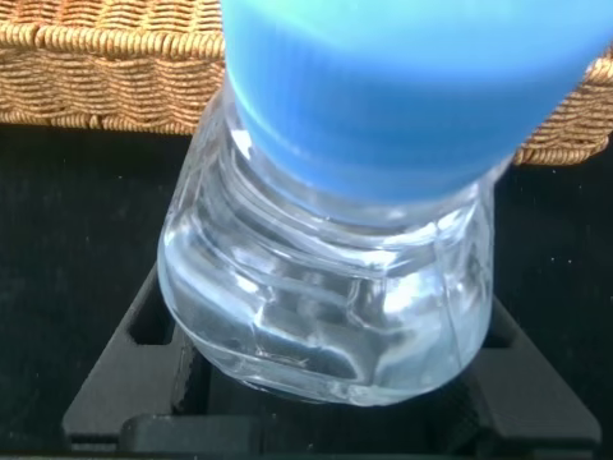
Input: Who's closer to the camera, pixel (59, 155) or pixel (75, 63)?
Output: pixel (75, 63)
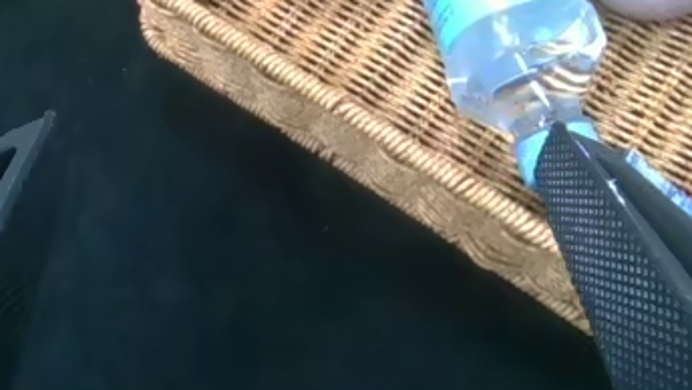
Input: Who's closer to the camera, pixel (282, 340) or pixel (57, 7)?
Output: pixel (282, 340)
